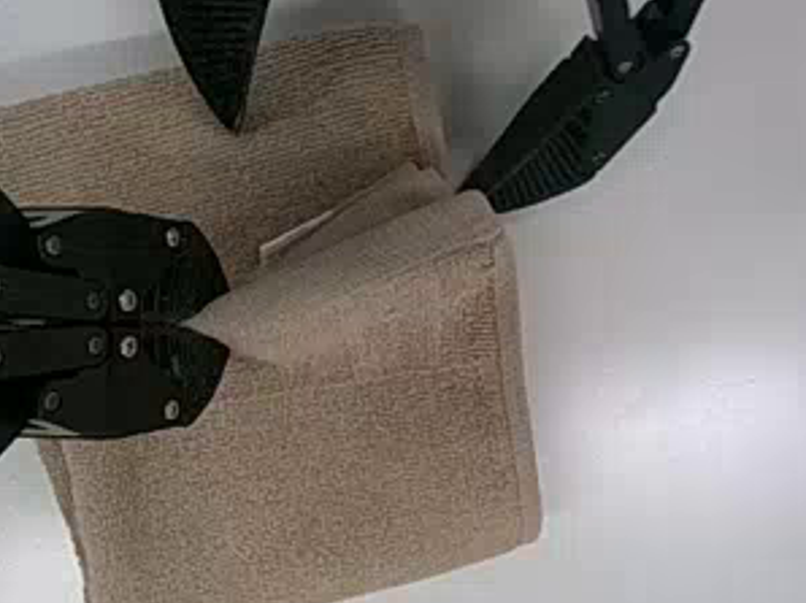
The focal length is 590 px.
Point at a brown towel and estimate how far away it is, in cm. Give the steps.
Pixel: (344, 482)
Edge pixels: (212, 117), (342, 598)
Size in the image = sqrt((342 - 212)**2 + (598 - 117)**2) = 498 px
Actual size ~ 20.1 cm
Distance from the camera = focal length * actual size / size in the image = 590 * 20.1 / 498 = 23.8 cm
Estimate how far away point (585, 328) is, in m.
0.278
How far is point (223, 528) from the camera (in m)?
0.232
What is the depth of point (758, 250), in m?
0.277
